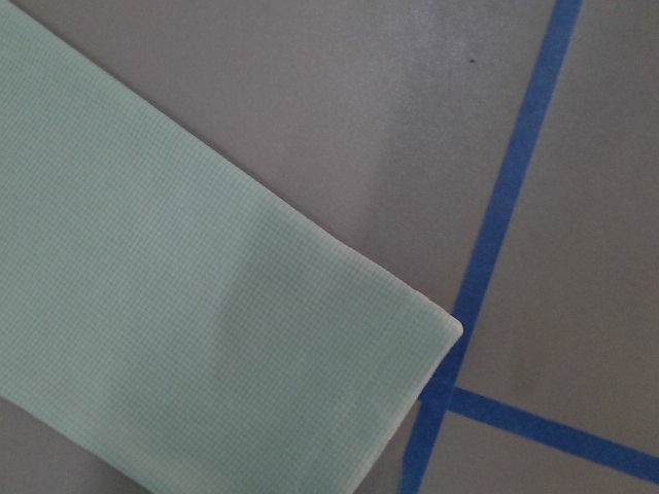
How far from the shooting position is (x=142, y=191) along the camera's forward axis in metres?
0.199

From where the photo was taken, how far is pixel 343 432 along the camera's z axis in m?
0.191

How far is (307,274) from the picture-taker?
0.637ft

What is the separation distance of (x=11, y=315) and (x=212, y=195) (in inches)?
3.90

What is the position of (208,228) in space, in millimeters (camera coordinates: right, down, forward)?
(-51, -7, 197)

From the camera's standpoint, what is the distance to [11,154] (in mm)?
203

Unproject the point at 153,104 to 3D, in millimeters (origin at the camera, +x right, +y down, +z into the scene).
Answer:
(-75, -60, 201)

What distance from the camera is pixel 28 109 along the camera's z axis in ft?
0.668

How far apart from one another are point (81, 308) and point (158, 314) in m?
0.033

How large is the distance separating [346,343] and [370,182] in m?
0.066

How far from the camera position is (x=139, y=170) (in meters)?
0.200

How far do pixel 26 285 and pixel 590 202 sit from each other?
0.770 ft

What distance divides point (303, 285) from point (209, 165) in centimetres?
6.4

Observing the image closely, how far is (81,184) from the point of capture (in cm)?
20.1

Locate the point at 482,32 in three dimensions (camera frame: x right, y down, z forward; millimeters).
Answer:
(62, -88, 195)

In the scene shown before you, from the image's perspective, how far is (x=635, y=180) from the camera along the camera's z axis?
0.189 meters

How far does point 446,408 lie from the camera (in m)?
0.188

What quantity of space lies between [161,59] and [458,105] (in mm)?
126
